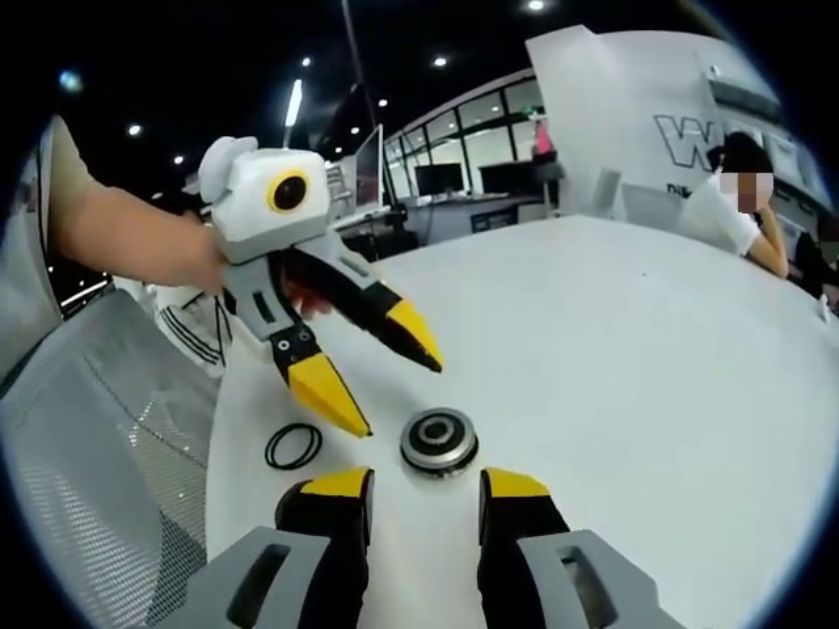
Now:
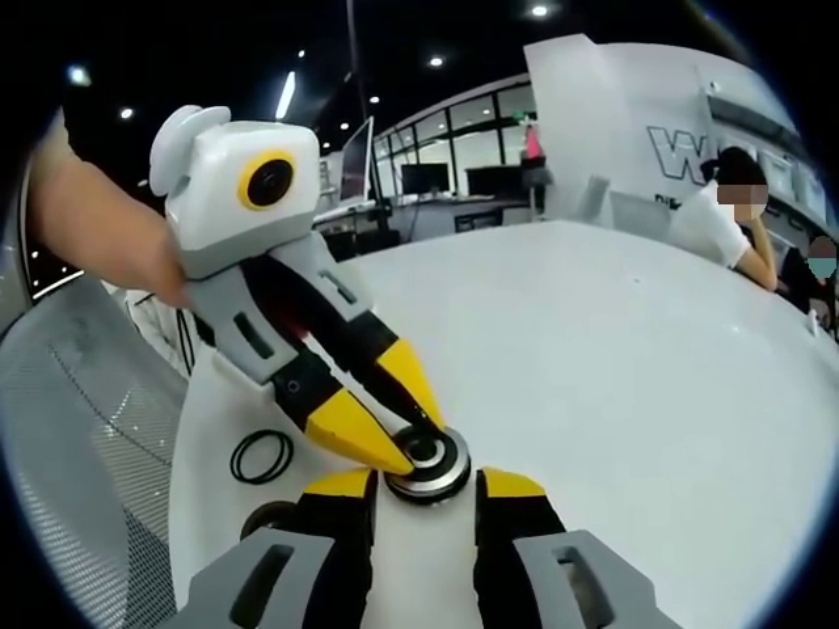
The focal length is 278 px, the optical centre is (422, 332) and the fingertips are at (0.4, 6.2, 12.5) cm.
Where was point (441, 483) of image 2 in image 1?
[449, 457]
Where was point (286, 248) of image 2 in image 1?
[307, 243]
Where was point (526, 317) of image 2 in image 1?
[535, 313]
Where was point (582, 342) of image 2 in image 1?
[587, 335]
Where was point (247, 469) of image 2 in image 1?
[280, 457]
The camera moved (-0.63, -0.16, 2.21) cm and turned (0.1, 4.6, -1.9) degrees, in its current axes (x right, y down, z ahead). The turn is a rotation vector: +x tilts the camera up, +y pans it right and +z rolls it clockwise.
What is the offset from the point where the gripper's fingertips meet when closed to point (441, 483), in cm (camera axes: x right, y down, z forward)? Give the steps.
Match in image 1: (449, 457)
Lens distortion: too large to triangulate
Depth ≈ 11.0 cm
Right of the camera ≈ 0.8 cm
Down from the camera ≈ 6.7 cm
Offset = (right, down, depth) - fingertips = (0.8, 6.7, 11.0) - (0.4, 6.2, 12.5) = (0.4, 0.5, -1.5) cm
Between the fingers? yes
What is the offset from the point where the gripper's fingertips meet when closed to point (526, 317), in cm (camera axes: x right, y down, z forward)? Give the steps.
Match in image 1: (535, 313)
Lens distortion: too large to triangulate
Depth ≈ 27.1 cm
Right of the camera ≈ 10.6 cm
Down from the camera ≈ -1.5 cm
Offset = (right, down, depth) - fingertips = (10.6, -1.5, 27.1) - (0.4, 6.2, 12.5) = (10.2, -7.7, 14.6) cm
Between the fingers? no
